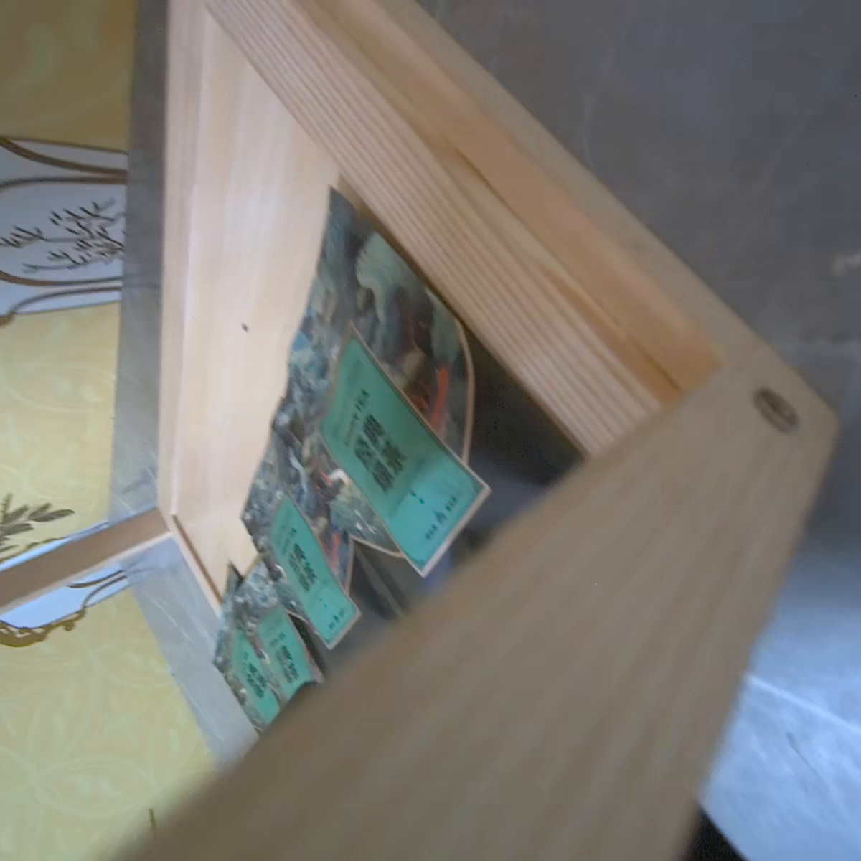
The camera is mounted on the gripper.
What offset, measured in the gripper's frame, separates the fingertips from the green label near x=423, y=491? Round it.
left by 1cm, up by 1cm and forward by 5cm
